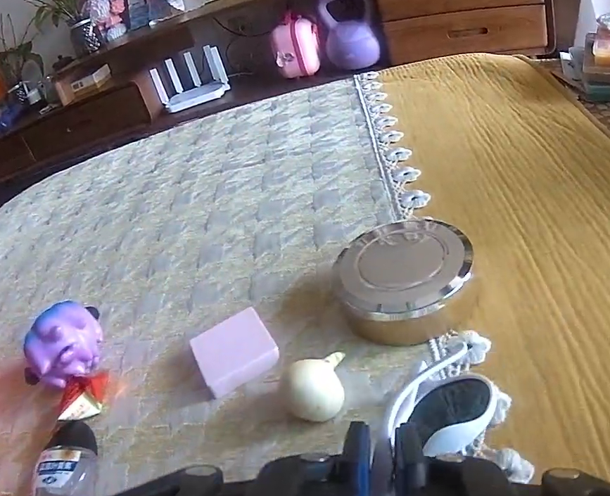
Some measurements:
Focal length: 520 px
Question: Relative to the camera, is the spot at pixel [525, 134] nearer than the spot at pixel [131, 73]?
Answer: yes

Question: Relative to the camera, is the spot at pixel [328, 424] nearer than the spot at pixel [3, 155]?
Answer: yes

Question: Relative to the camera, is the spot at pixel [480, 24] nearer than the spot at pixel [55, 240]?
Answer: no

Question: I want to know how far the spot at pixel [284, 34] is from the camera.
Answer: approx. 1.55 meters

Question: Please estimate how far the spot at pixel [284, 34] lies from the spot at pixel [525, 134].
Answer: approx. 1.32 meters

